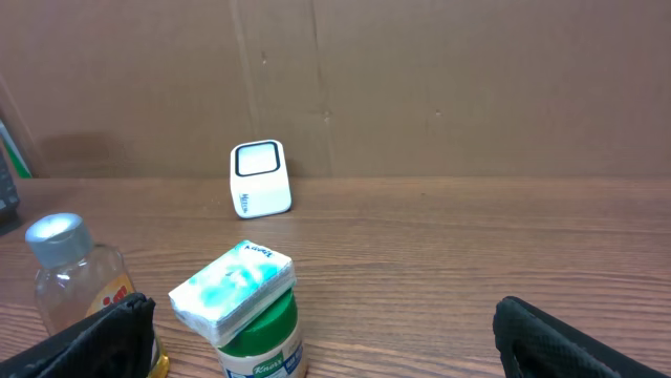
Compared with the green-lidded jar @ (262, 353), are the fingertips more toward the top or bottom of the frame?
top
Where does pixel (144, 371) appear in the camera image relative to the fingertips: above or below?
below
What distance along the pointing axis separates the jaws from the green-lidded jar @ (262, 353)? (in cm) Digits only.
9.3
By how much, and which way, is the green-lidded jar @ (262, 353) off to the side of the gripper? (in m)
left: 0.049
